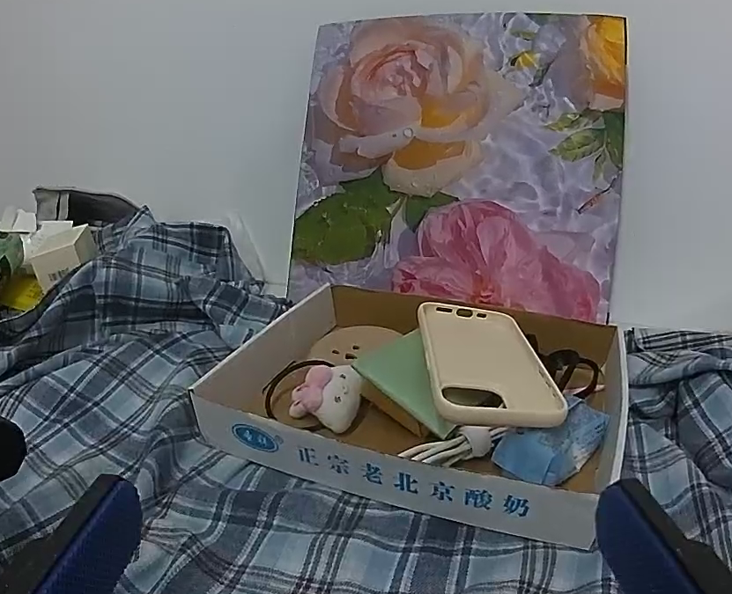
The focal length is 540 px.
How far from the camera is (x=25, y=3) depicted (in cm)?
67.1

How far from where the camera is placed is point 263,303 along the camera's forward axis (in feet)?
1.541

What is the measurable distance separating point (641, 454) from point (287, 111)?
0.486 metres

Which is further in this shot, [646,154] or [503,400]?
[646,154]

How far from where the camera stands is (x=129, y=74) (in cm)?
63.6

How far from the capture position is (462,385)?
28.9 cm

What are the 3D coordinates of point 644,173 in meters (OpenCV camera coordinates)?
(0.264, -0.120, 0.458)

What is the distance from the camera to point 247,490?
0.923 feet

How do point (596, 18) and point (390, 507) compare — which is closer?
point (390, 507)

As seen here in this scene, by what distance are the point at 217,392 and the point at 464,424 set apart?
0.501 feet

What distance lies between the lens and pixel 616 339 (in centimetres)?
34.9

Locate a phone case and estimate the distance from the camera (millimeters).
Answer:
(491, 375), 305 millimeters

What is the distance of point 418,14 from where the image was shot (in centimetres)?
45.9

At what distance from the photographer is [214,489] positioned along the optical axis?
27.9 cm

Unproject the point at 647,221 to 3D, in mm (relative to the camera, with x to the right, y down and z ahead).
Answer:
(272, -76, 470)

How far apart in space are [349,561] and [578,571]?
10.8 cm

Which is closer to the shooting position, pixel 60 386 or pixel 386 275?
pixel 60 386

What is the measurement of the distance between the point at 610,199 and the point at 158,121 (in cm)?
54.4
